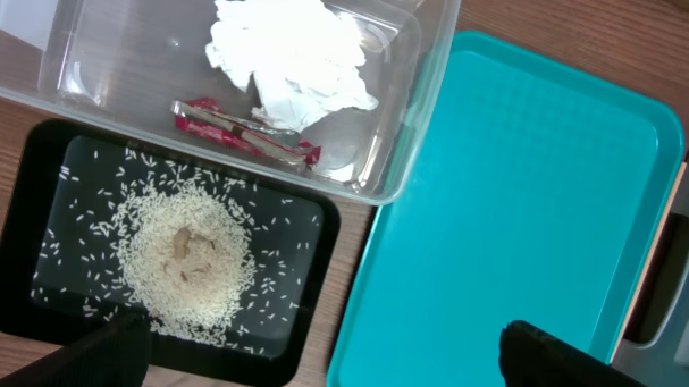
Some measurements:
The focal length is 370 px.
[INFO] forward gap from fingertips along the gripper's pointing direction to the black tray seen at (x=42, y=317) (cm): 19.0
[INFO] fingertip approach distance the teal tray seen at (x=513, y=234) (cm): 27.0
[INFO] the teal tray seen at (x=513, y=234) side-to-side offset from the gripper axis (cm): right by 20.1
